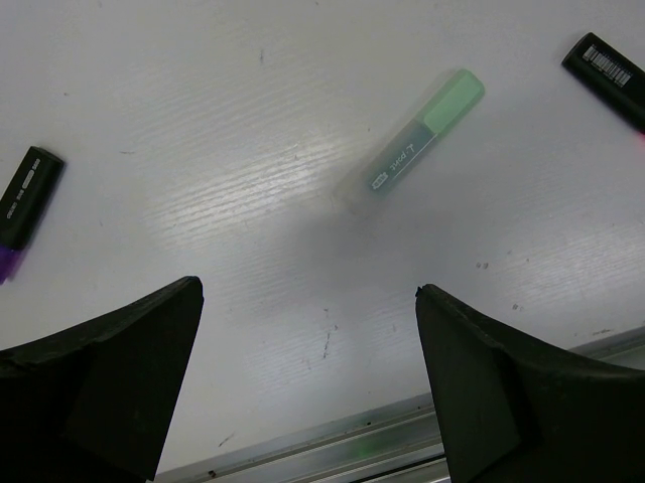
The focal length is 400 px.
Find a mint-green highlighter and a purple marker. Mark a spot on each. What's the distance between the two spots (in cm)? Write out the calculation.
Mint-green highlighter: pixel (458, 96), depth ≈ 25.5 cm
Purple marker: pixel (25, 198), depth ≈ 27.5 cm
Difference across the image ≈ 30.3 cm
Depth difference = 27.5 − 25.5 = 2.0 cm
Total distance = √(difference across the image² + depth difference²) = √(30.3² + 2.0²) = 30.4 cm
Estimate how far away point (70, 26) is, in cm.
26.7
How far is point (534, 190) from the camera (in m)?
0.274
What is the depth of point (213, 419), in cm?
31.2
